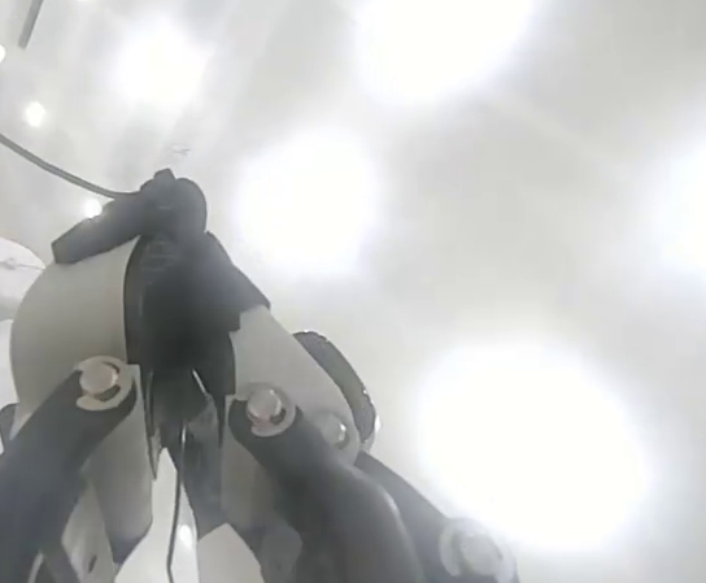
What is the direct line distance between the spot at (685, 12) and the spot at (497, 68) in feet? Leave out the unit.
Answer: 3.3
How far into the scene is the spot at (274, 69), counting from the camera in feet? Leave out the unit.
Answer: 14.7
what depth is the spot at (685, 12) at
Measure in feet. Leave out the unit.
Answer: 13.2
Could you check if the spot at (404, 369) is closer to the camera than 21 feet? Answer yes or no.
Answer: yes
